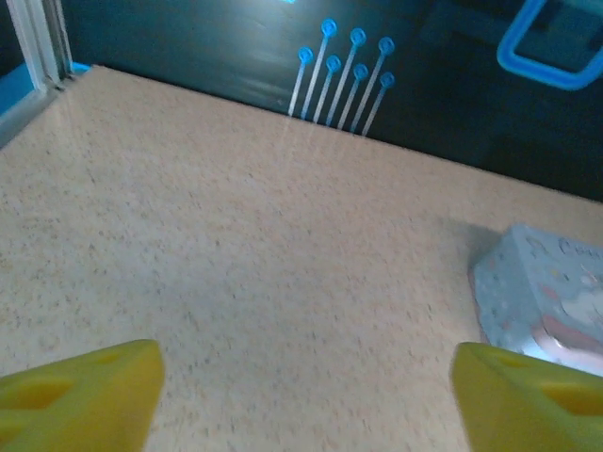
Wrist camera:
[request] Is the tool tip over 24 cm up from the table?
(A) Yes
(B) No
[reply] B
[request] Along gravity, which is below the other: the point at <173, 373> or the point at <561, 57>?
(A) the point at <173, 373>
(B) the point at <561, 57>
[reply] A
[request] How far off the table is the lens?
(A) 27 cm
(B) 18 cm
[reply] A
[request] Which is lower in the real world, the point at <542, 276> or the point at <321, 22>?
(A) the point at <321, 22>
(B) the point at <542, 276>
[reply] B
